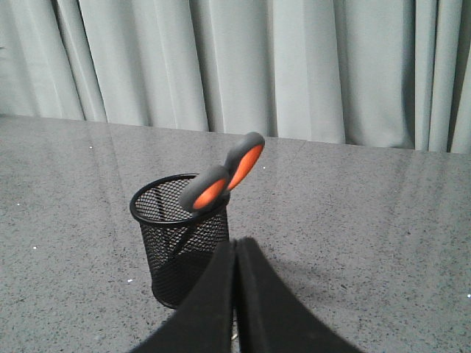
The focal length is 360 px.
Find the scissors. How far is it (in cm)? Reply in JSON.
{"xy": [215, 183], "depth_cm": 24.0}
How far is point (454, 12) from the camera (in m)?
0.52
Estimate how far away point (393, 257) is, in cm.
37.3
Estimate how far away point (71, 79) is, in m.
0.86
